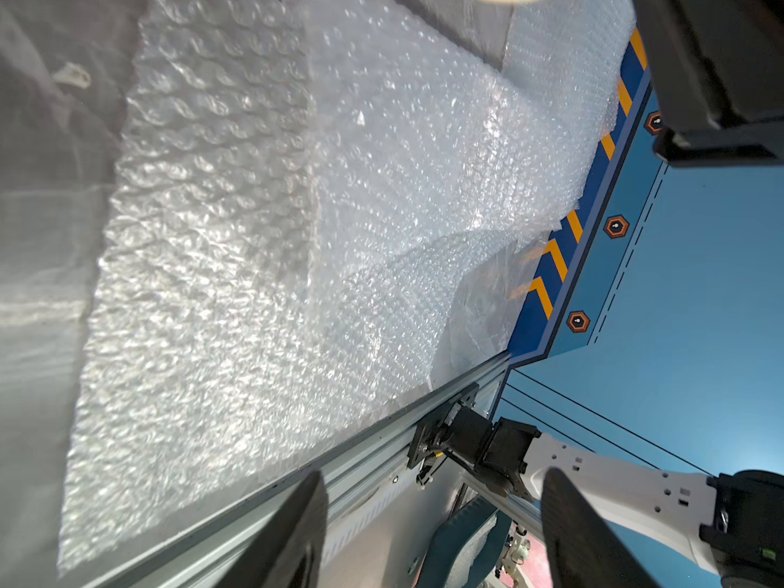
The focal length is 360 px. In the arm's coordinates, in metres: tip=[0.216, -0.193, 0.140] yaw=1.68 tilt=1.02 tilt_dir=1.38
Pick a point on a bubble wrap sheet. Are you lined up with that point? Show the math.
Bubble wrap sheet: pixel (336, 163)
Where the gripper would land, going straight down: (178, 300)
Gap right in the picture ≈ 0.094 m
Gap up in the picture ≈ 0.020 m
Picture right, in the arm's axes = (cos(yaw), sin(yaw)) = (cos(1.68), sin(1.68)) = (-0.109, 0.994)
Picture up, in the arm's axes = (-sin(yaw), cos(yaw)) = (-0.994, -0.109)
Move = gap right × picture right + gap up × picture up = 0.094 × (-0.109, 0.994) + 0.020 × (-0.994, -0.109) = (-0.030, 0.091) m
Target = tip + move = (0.216, -0.193) + (-0.030, 0.091) = (0.186, -0.102) m
Length of the move = √((-0.030)² + 0.091²) = 0.096 m
Lined up (within 0.02 m)? 0.096 ≥ 0.02, so no
